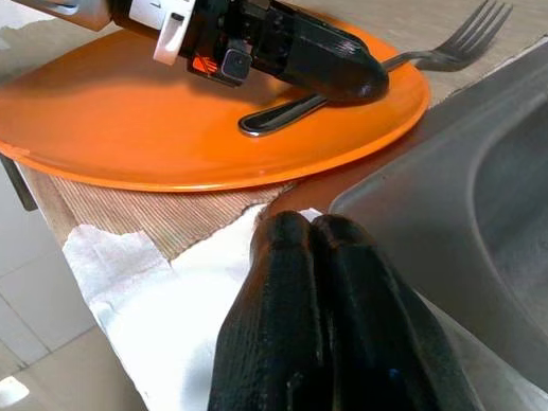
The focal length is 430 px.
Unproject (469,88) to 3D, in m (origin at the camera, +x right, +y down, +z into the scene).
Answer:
(0.117, -0.070, 0.250)

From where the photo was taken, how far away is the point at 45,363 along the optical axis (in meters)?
0.979

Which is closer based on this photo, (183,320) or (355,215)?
(183,320)

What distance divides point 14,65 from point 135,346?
0.282m

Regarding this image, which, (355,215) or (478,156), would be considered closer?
(355,215)

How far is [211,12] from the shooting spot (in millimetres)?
182

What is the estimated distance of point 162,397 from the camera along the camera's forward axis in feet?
0.427

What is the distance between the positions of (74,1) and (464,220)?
187 mm

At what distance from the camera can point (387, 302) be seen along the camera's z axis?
67 millimetres

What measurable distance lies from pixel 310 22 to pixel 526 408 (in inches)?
6.82

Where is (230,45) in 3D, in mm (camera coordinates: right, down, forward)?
(-20, -73, 189)

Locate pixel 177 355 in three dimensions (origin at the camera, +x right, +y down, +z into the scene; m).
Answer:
(-0.032, 0.049, 0.138)

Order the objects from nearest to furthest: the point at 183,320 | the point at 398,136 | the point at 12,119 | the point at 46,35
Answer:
the point at 183,320, the point at 398,136, the point at 12,119, the point at 46,35

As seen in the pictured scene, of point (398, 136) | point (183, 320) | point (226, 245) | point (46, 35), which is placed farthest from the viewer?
point (46, 35)

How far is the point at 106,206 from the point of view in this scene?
191mm

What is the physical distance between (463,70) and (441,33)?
0.193 feet

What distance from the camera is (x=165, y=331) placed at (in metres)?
0.144

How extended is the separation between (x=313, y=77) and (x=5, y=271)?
865 mm

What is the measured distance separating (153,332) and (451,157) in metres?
0.153

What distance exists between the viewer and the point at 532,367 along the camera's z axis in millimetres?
123

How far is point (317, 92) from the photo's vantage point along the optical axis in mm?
222

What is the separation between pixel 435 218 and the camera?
0.560ft

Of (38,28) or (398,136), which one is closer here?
(398,136)
